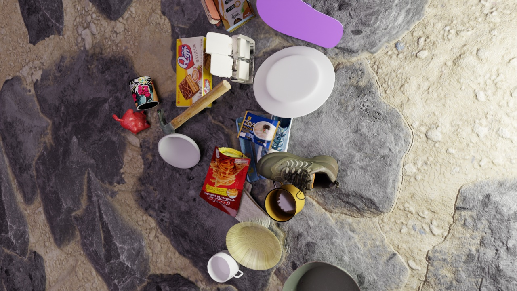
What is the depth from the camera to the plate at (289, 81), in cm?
108.5
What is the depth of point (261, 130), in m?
1.09
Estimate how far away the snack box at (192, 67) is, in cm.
125.7
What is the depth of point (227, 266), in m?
1.20
